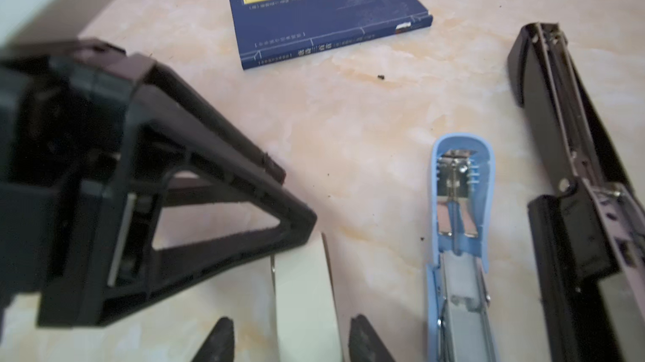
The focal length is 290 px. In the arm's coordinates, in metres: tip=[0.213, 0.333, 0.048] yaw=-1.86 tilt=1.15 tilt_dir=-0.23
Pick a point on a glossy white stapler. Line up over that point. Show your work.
Glossy white stapler: at (308, 310)
Going straight down, the gripper lands at: (288, 337)
Gap right in the image ≈ 0.007 m
Gap up in the image ≈ 0.007 m
Image right, in the arm's axes = (cos(yaw), sin(yaw)) = (cos(-1.86), sin(-1.86)) = (-0.285, -0.958)
Image up, in the arm's axes = (-sin(yaw), cos(yaw)) = (0.958, -0.285)
Move = gap right * image right + gap up * image up = 0.007 * (-0.285, -0.958) + 0.007 * (0.958, -0.285) = (0.005, -0.009) m
New position = tip + move = (0.213, 0.333) + (0.005, -0.009) = (0.218, 0.324) m
Distance to move = sqrt(0.005^2 + (-0.009)^2) = 0.010 m
Lined up to begin with (within 0.02 m)? 0.010 < 0.02, so yes
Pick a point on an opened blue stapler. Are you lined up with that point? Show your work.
Opened blue stapler: at (463, 266)
Going straight down, the gripper lands at: (288, 337)
Gap right in the image ≈ 0.076 m
Gap up in the image ≈ 0.028 m
Image right, in the arm's axes = (cos(yaw), sin(yaw)) = (cos(-1.86), sin(-1.86)) = (-0.285, -0.958)
Image up, in the arm's axes = (-sin(yaw), cos(yaw)) = (0.958, -0.285)
Move = gap right * image right + gap up * image up = 0.076 * (-0.285, -0.958) + 0.028 * (0.958, -0.285) = (0.005, -0.081) m
New position = tip + move = (0.213, 0.333) + (0.005, -0.081) = (0.218, 0.252) m
Distance to move = sqrt(0.005^2 + (-0.081)^2) = 0.081 m
Lined up (within 0.02 m)? 0.081 >= 0.02, so no
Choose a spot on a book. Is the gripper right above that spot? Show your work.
Book: at (325, 2)
Going straight down, the gripper lands at: (288, 337)
Gap right in the image ≈ 0.039 m
Gap up in the image ≈ 0.293 m
Image right, in the arm's axes = (cos(yaw), sin(yaw)) = (cos(-1.86), sin(-1.86)) = (-0.285, -0.958)
Image up, in the arm's axes = (-sin(yaw), cos(yaw)) = (0.958, -0.285)
Move = gap right * image right + gap up * image up = 0.039 * (-0.285, -0.958) + 0.293 * (0.958, -0.285) = (0.270, -0.121) m
New position = tip + move = (0.213, 0.333) + (0.270, -0.121) = (0.483, 0.212) m
Distance to move = sqrt(0.270^2 + (-0.121)^2) = 0.296 m
Lined up (within 0.02 m)? 0.296 >= 0.02, so no
